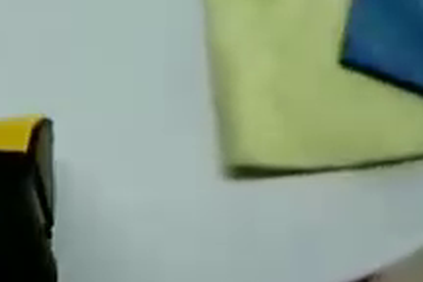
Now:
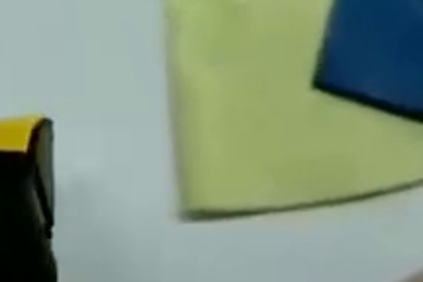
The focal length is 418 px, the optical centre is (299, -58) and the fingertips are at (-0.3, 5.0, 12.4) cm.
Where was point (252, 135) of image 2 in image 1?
[287, 102]
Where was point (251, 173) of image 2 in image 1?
[287, 136]
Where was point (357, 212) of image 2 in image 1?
[380, 178]
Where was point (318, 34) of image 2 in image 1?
[339, 20]
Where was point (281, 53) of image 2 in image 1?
[307, 34]
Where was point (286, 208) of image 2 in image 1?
[318, 170]
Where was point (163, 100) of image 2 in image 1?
[203, 70]
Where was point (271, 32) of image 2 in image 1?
[297, 15]
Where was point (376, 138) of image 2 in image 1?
[395, 112]
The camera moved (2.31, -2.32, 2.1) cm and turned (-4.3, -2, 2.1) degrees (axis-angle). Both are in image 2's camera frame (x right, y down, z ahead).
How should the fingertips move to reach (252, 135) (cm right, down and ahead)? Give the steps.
In image 1: (287, 102)
Lens distortion: too large to triangulate
Estimated depth ≈ 16.5 cm
Right of the camera ≈ -2.0 cm
Down from the camera ≈ 8.3 cm
From the fingertips = (right, down, depth) − fingertips = (-2.0, 8.3, 16.5) − (-0.3, 5.0, 12.4) = (-1.7, 3.3, 4.1) cm
Between the fingers? no
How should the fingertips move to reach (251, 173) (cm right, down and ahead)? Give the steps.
In image 1: (287, 136)
Lens distortion: too large to triangulate
Estimated depth ≈ 15.1 cm
Right of the camera ≈ -2.0 cm
Down from the camera ≈ 9.4 cm
From the fingertips = (right, down, depth) − fingertips = (-2.0, 9.4, 15.1) − (-0.3, 5.0, 12.4) = (-1.7, 4.4, 2.7) cm
Between the fingers? no
